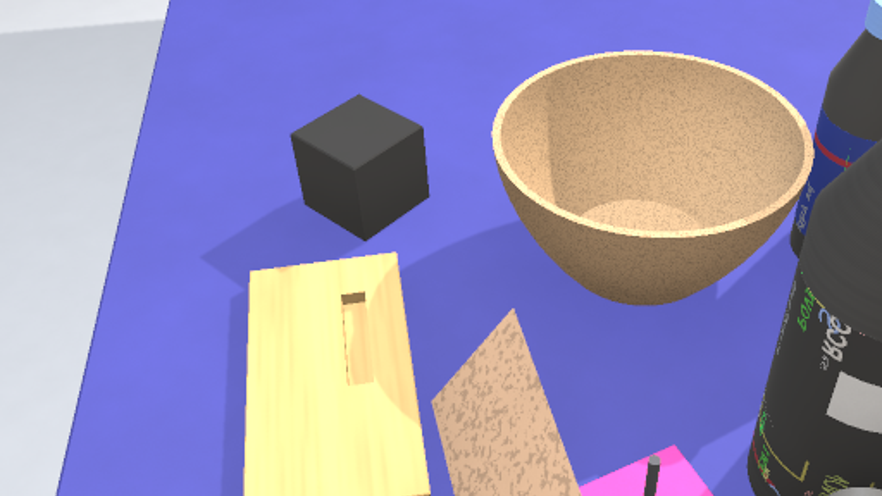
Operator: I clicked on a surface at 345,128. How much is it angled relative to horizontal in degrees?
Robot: 0
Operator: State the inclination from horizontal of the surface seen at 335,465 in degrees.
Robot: 0
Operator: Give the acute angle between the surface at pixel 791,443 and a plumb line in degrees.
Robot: 0
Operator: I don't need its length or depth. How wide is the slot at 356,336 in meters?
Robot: 0.011
